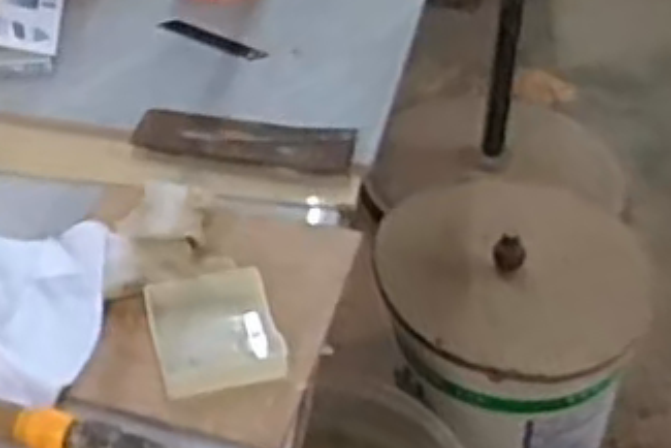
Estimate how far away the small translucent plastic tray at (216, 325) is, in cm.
67.6
